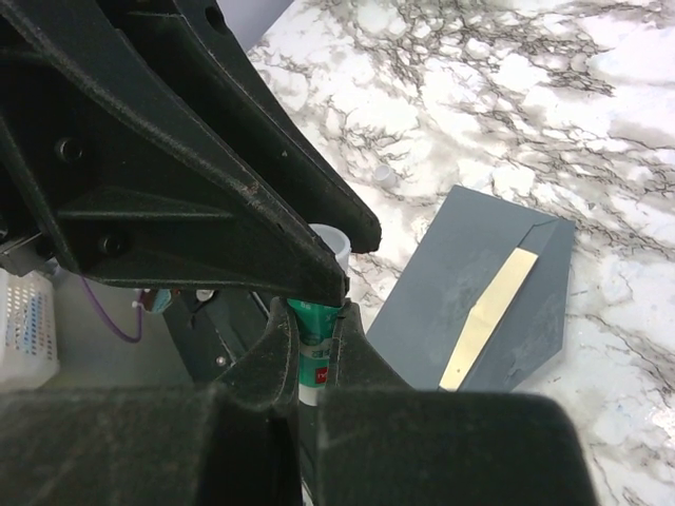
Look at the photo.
Prompt: Locate a green-white tube with one point.
Response: (x=314, y=346)

Prompt: Estimate depth: the surface at (x=295, y=23).
Response: About 68.7 cm.

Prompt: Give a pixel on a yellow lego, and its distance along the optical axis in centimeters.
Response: I'd need a view that shows the yellow lego, and this one doesn't.

Prompt: What's the as-the-crow-flies distance from the surface at (x=223, y=216) to the surface at (x=545, y=224)?
Response: About 35.0 cm.

